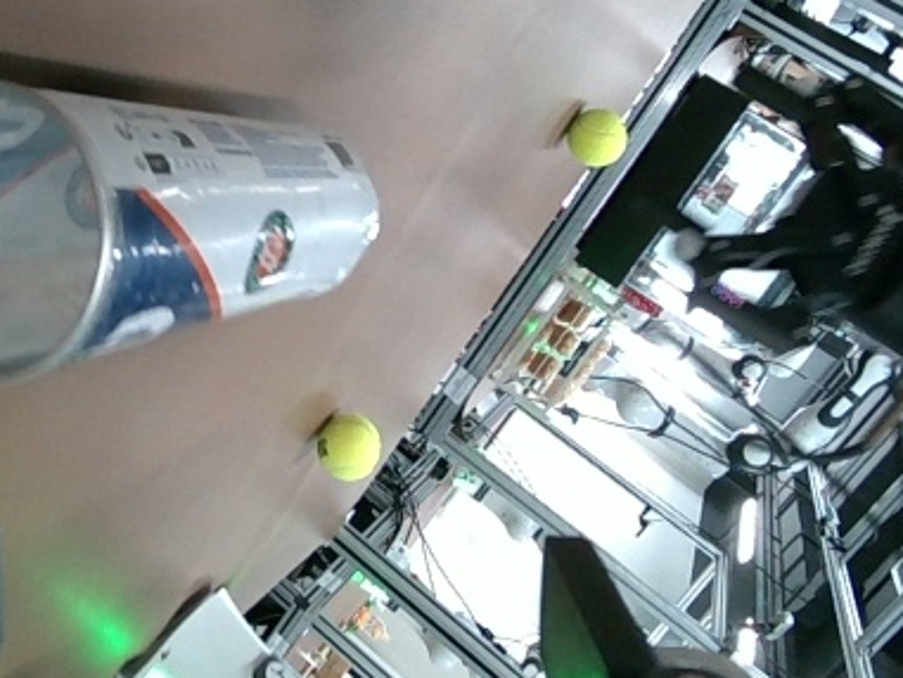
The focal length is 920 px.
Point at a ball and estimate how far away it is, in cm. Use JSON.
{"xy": [351, 439], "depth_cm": 93.7}
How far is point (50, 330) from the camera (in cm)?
23.6
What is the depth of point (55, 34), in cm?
26.7
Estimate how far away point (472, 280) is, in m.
1.181
